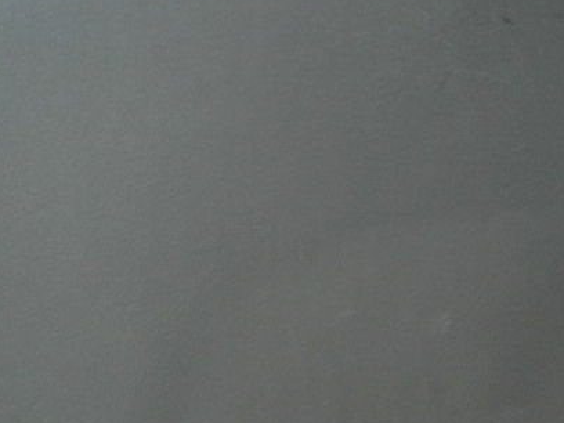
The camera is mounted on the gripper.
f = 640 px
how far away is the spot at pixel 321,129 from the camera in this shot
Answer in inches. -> Around 7.4 in.
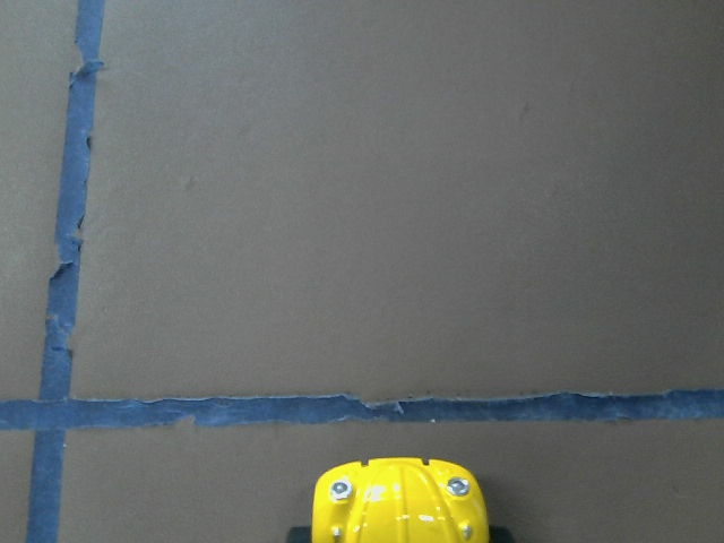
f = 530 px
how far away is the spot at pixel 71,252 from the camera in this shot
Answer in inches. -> Around 7.3 in.
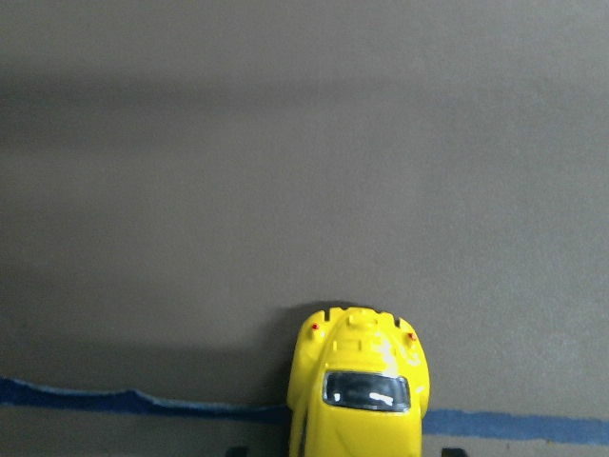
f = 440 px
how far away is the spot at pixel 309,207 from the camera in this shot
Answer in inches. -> Around 6.6 in.
